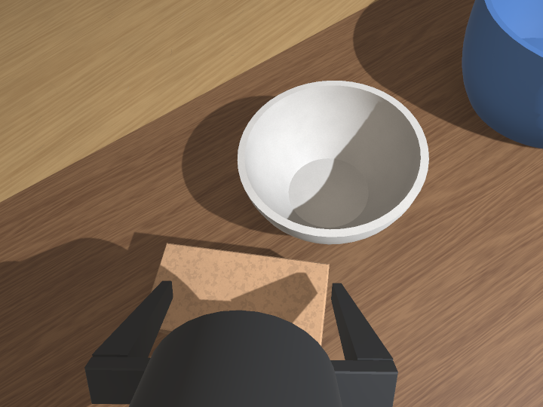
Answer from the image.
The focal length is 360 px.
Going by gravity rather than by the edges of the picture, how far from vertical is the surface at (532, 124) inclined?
Around 14 degrees
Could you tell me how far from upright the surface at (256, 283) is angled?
Around 90 degrees
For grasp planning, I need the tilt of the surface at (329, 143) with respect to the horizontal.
Around 54 degrees
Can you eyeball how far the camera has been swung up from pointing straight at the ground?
Around 28 degrees
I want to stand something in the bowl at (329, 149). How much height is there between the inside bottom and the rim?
Around 5.3 cm
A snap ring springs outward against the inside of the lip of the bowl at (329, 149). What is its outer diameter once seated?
Around 10.6 cm
